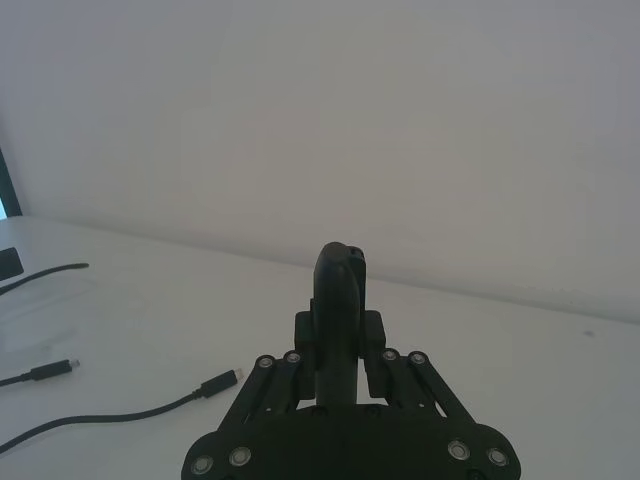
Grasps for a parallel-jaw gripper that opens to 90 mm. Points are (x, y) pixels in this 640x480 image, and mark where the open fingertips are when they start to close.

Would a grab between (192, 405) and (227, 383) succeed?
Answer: No

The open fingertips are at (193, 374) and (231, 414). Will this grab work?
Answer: Yes

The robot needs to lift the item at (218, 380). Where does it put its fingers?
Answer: [[195, 383], [228, 402]]

